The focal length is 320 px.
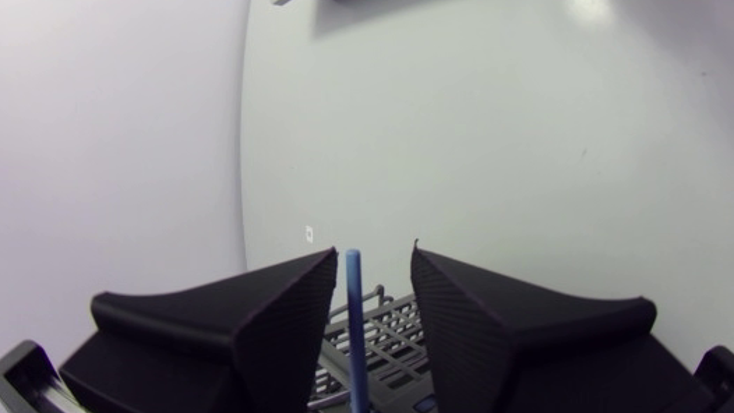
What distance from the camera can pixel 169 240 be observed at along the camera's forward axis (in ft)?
1.637

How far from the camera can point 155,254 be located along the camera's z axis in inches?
19.04

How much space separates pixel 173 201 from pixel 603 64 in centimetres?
60.5

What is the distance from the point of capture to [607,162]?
12.2 cm

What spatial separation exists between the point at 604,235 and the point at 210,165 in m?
0.577

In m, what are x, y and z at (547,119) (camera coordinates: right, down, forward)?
(0.096, -0.045, 0.144)

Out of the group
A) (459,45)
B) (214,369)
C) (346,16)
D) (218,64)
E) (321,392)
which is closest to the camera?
(214,369)

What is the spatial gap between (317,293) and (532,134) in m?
0.138

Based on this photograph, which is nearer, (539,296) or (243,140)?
(539,296)

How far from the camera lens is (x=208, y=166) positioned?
52.5 centimetres

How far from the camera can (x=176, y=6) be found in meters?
0.409

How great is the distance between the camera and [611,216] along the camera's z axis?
0.123 metres

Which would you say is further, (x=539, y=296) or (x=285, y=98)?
(x=285, y=98)

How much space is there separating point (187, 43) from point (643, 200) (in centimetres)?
63.6

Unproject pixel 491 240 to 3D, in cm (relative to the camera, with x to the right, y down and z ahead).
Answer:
(7.6, 2.2, 18.2)

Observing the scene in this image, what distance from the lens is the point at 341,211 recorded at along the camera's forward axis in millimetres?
304

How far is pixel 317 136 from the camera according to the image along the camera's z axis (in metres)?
0.323
